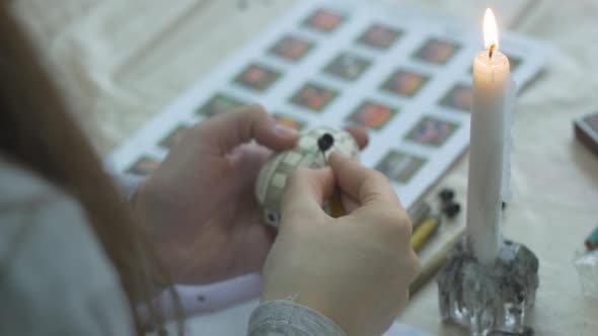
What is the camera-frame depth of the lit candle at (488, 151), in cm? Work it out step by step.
Edges: (493, 12), (483, 264)
Real span across the view ≈ 13.0 cm
Apparent span = √((493 - 483)² + (264 - 12)²) = 252 px
Focal length ≈ 1700 px
Distance from the camera = focal length · real span / apparent span = 1700 · 13.0 / 252 = 87.7 cm
